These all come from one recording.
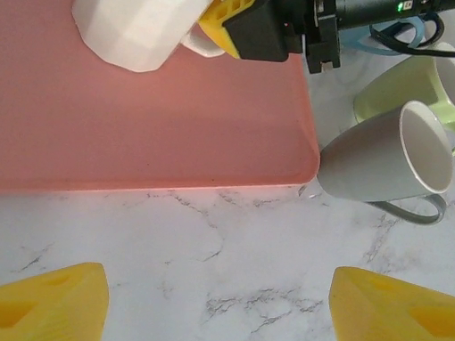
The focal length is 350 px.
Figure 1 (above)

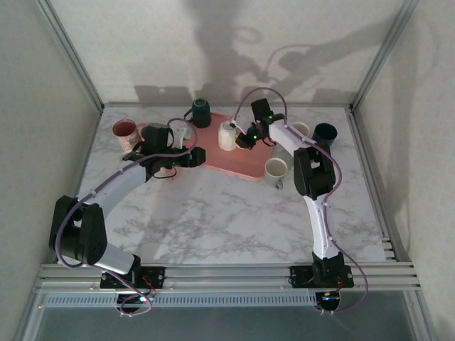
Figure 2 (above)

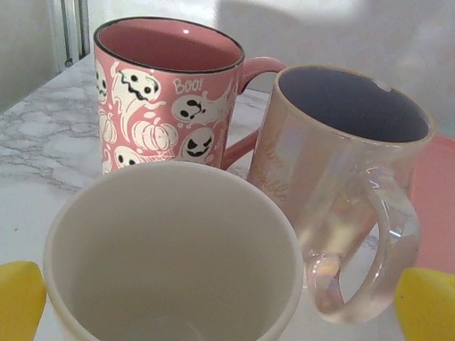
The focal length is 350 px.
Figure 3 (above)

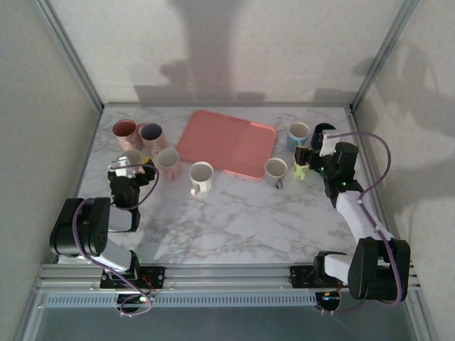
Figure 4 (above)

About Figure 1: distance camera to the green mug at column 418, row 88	36 cm
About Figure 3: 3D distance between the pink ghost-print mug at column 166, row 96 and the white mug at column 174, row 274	9 cm
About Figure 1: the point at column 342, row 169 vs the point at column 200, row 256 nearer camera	the point at column 200, row 256
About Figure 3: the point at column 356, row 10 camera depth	41 cm
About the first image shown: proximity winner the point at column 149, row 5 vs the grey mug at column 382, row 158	the point at column 149, row 5
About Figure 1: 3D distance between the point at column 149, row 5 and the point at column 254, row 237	19 cm
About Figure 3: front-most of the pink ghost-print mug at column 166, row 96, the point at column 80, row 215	the point at column 80, row 215
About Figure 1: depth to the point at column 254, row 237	30 cm
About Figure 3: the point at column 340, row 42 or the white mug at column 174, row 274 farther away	the point at column 340, row 42
